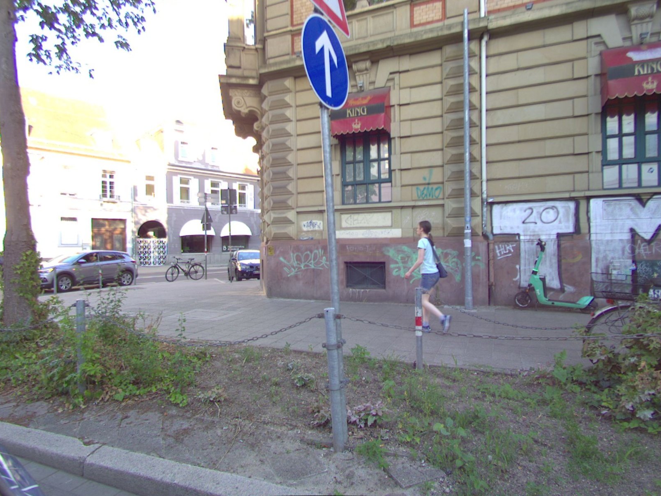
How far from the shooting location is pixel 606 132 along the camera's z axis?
708cm

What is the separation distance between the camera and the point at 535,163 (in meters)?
7.47

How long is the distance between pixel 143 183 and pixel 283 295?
92.6 feet

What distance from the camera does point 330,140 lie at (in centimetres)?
271

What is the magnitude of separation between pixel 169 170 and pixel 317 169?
2901 centimetres

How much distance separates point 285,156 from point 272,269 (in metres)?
2.48

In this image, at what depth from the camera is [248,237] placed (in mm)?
40094

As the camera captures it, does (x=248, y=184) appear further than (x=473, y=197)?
Yes

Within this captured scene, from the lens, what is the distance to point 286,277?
9.19 meters

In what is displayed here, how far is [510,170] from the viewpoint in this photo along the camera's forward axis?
7629mm

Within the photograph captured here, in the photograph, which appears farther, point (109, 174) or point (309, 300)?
point (109, 174)

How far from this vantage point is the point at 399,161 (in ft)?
27.3

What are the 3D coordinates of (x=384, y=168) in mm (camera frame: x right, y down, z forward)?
(1134, -1611, 8620)

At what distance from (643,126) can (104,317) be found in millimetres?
10147

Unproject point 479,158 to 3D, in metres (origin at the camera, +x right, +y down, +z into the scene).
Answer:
(2.77, -1.61, 7.70)

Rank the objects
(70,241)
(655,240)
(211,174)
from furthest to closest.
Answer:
(211,174)
(70,241)
(655,240)

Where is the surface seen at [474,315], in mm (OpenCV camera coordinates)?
(2375, 1086, 6831)

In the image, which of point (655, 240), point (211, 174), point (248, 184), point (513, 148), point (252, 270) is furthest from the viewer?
point (248, 184)

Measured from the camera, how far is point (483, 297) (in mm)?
7617

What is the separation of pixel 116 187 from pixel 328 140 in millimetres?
33438

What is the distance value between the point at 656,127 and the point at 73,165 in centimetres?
3309

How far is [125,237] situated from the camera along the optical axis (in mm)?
32128
